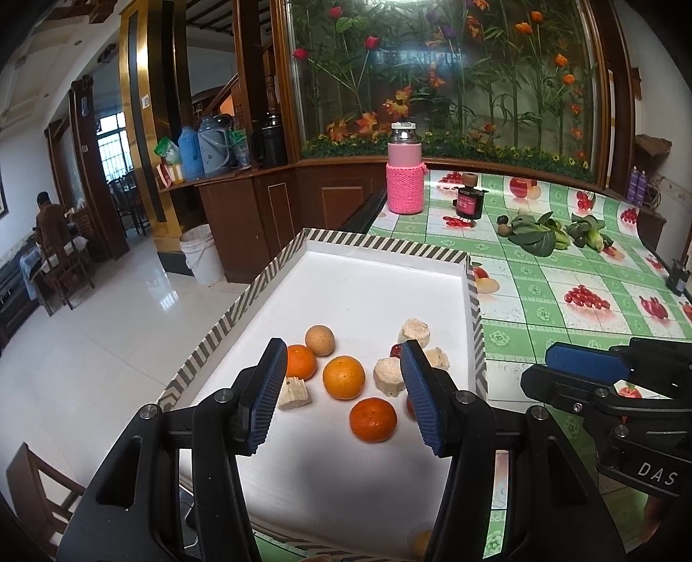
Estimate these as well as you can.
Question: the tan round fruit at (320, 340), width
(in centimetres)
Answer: Roughly 2.6 cm.

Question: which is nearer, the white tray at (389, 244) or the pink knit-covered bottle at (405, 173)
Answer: It's the white tray.

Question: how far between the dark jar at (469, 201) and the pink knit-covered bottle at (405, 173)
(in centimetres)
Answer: Just about 14.1 cm.

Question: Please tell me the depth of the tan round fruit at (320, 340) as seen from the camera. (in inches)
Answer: Depth: 8.7 in.

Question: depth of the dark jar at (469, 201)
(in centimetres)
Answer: Its depth is about 47.1 cm.

